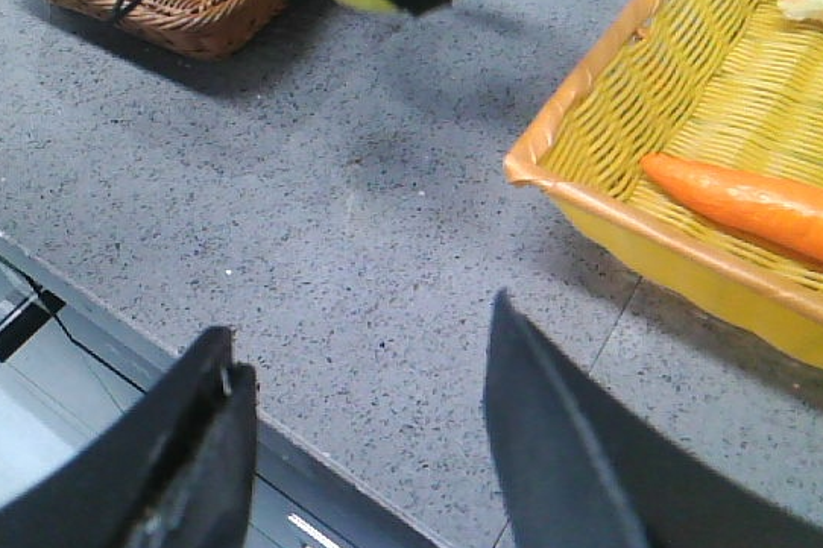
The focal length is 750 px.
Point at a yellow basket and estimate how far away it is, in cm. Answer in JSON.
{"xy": [700, 73], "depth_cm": 43.6}
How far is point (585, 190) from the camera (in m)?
0.300
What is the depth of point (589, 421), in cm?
8.1
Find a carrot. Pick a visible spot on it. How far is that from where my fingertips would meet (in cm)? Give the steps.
Where the fingertips would meet: at (369, 375), depth ≈ 11.7 cm
Carrot: at (796, 214), depth ≈ 33.2 cm
Ahead = object depth - fingertip depth = 33.2 - 11.7 = 21.5 cm
Right of the fingertips ≈ 19.3 cm
Down from the fingertips ≈ -1.2 cm
Straight-line distance = √(ahead² + right² + down²) = √(21.5² + 19.3² + (-1.2)²) = 28.9 cm
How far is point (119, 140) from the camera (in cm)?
46.5
